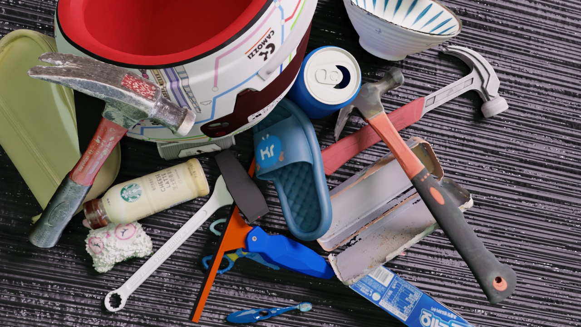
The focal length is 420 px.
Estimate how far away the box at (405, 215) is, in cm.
59.5
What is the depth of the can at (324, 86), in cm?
56.6
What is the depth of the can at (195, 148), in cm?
60.3
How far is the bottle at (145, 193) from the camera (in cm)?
57.9
